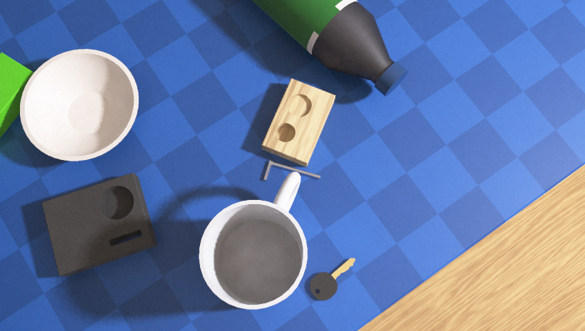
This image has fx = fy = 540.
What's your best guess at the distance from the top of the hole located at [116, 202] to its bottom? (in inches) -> approximately 0.5 inches
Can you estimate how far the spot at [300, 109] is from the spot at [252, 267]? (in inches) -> approximately 5.9 inches
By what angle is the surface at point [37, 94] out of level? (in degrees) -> approximately 46°
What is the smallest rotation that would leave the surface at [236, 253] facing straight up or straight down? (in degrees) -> approximately 0°
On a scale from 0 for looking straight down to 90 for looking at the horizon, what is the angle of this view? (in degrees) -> approximately 14°
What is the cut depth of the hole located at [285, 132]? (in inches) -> approximately 0.5 inches
